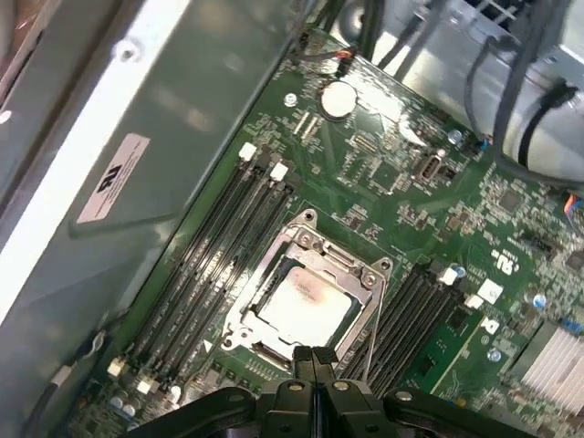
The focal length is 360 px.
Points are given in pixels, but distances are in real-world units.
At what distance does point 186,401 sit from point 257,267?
0.097m

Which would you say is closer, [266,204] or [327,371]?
[327,371]

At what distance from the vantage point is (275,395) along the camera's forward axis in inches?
4.19

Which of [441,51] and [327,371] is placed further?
[441,51]

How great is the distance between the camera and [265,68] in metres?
0.199

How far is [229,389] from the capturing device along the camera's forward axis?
0.351 feet

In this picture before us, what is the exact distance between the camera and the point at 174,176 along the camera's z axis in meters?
0.163

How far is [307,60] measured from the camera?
0.213 meters

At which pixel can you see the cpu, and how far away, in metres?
[306,300], 0.219 metres

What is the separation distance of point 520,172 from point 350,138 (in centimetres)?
10.3

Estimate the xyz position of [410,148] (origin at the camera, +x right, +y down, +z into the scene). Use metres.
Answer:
(0.073, -0.046, 0.220)

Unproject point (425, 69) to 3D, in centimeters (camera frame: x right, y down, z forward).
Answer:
(8.6, -9.9, 23.0)

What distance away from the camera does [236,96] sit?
0.180m

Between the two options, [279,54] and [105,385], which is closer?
[279,54]

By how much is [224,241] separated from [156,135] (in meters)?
0.111

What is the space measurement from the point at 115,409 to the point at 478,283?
24.8 centimetres

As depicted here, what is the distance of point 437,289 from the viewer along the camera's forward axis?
220mm

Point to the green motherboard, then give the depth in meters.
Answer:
(402, 173), 0.222 meters

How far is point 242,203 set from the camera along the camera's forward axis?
0.218 meters
